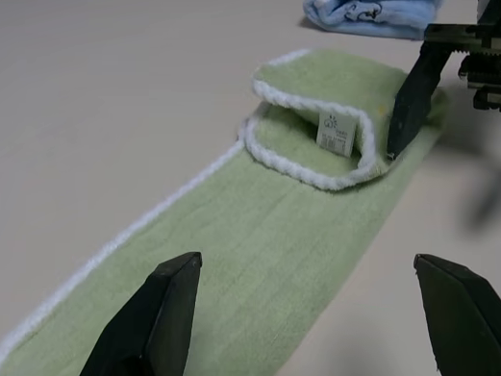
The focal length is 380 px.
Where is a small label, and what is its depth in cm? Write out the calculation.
Position in the image: (337, 133)
Opposite edges: (317, 131), (354, 136)
Apparent size = sqrt((354 - 317)**2 + (136 - 131)**2) = 37 px
Real size ~ 2.6 cm
Distance from the camera = focal length * real size / apparent size = 380 * 2.6 / 37 = 26.7 cm
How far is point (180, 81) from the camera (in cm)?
37.1
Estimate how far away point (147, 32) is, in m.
0.469
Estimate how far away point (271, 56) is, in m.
0.409
